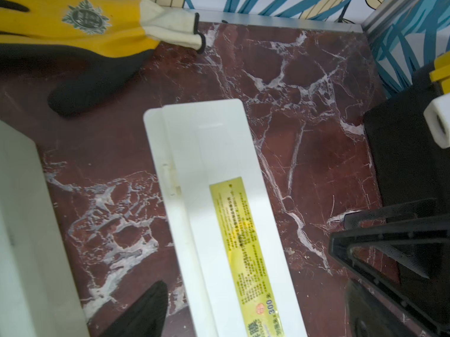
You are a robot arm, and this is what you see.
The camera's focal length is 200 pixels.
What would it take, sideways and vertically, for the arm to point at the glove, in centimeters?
left by 16.1 centimeters and up by 12.2 centimeters
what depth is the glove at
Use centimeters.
22.5 centimeters
